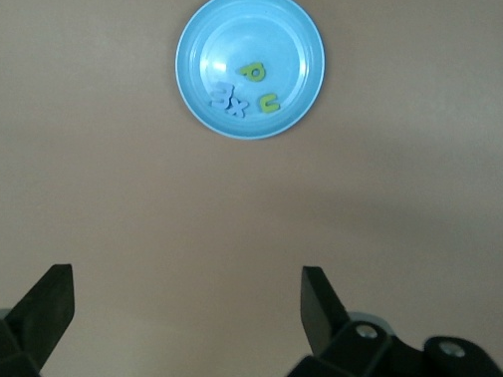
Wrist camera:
<question>I want to touch the blue plate at x=249, y=63. How should I move, in my own frame? Measure in mm.</question>
<answer>62 millimeters to the right; 138 millimeters up; 385 millimeters forward</answer>
